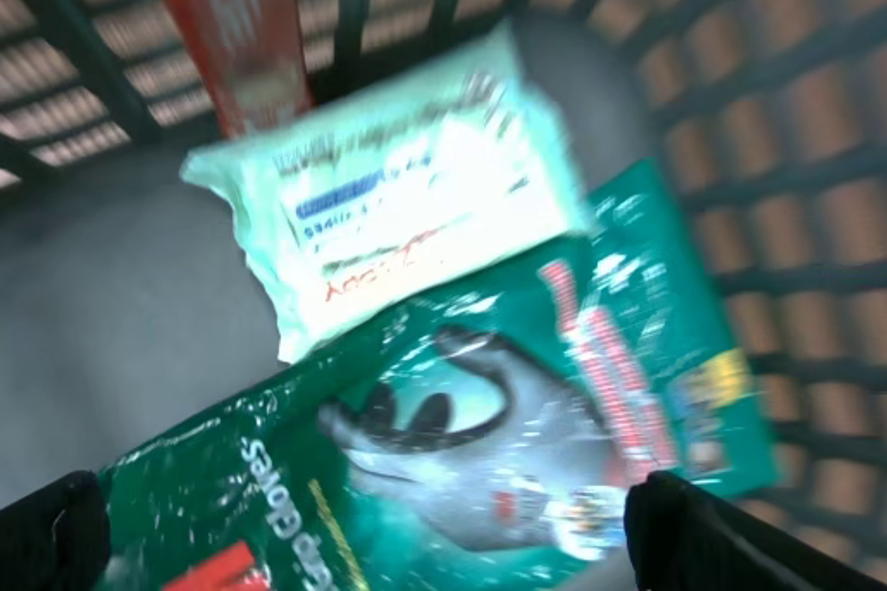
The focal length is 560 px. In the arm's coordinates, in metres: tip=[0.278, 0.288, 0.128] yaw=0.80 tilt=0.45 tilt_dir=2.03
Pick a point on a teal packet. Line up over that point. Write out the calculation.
Teal packet: pixel (414, 183)
Going straight down, the gripper lands at: (328, 399)
Error right in the picture ≈ 0.026 m
Error up in the picture ≈ 0.070 m
Picture right, in the arm's axes = (cos(yaw), sin(yaw)) = (cos(0.80), sin(0.80)) = (0.697, 0.717)
Picture up, in the arm's axes = (-sin(yaw), cos(yaw)) = (-0.717, 0.697)
Move = error right × picture right + error up × picture up = 0.026 × (0.697, 0.717) + 0.070 × (-0.717, 0.697) = (-0.032, 0.067) m
Goal = tip + move = (0.278, 0.288) + (-0.032, 0.067) = (0.246, 0.355) m
Distance to move = √((-0.032)² + 0.067²) = 0.074 m
Lined up before moving (within 0.02 m)? 0.074 ≥ 0.02, so no
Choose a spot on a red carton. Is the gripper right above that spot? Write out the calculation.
Red carton: pixel (238, 24)
Going straight down, the gripper lands at: (328, 399)
Error right in the picture ≈ -0.025 m
Error up in the picture ≈ 0.093 m
Picture right, in the arm's axes = (cos(yaw), sin(yaw)) = (cos(0.80), sin(0.80)) = (0.697, 0.717)
Picture up, in the arm's axes = (-sin(yaw), cos(yaw)) = (-0.717, 0.697)
Move = error right × picture right + error up × picture up = -0.025 × (0.697, 0.717) + 0.093 × (-0.717, 0.697) = (-0.084, 0.047) m
Goal = tip + move = (0.278, 0.288) + (-0.084, 0.047) = (0.194, 0.335) m
Distance to move = √((-0.084)² + 0.047²) = 0.096 m
Lined up (within 0.02 m)? 0.096 ≥ 0.02, so no
